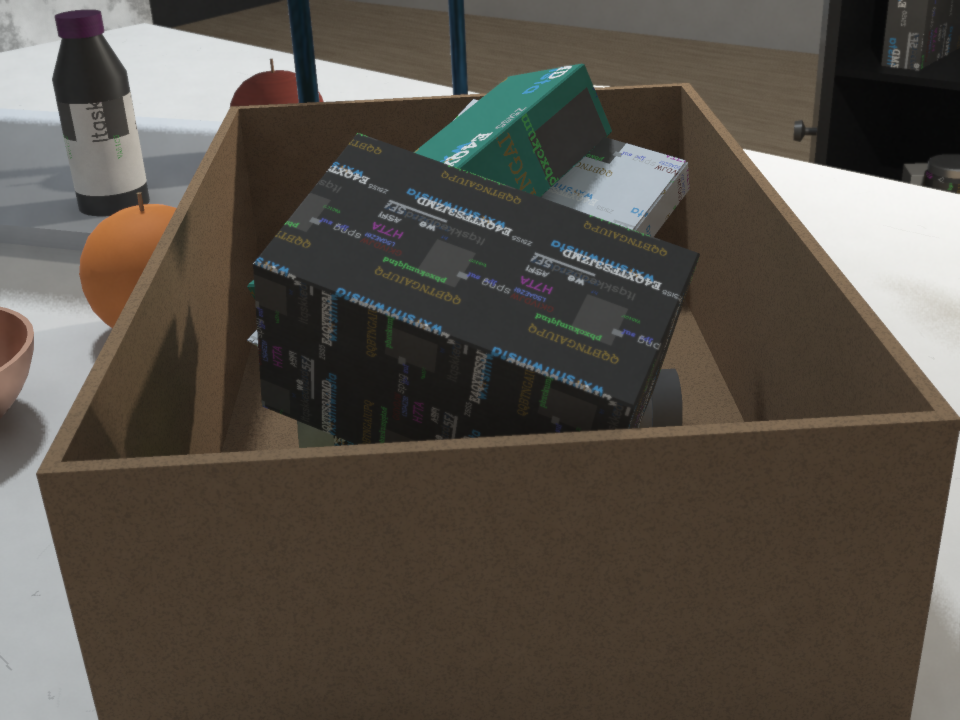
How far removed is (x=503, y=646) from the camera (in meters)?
0.364

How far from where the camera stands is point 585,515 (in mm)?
343

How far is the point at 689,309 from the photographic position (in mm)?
677

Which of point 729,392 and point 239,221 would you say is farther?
point 239,221

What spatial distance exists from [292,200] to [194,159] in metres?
0.281

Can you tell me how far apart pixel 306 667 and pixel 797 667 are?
0.506ft

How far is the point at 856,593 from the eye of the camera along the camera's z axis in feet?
1.183

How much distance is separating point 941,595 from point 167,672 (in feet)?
0.938

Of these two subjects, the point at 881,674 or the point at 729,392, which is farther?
the point at 729,392

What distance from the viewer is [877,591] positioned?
36.1 centimetres

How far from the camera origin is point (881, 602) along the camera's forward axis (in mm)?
363

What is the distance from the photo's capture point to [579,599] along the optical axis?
35.7 cm

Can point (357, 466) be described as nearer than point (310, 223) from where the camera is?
Yes

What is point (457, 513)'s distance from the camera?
13.40 inches

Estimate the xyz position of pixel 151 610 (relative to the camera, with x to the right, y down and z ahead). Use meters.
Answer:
(-0.098, 0.075, 0.351)

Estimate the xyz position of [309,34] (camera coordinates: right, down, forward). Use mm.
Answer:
(-98, -187, 677)

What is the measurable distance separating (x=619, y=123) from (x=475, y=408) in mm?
353
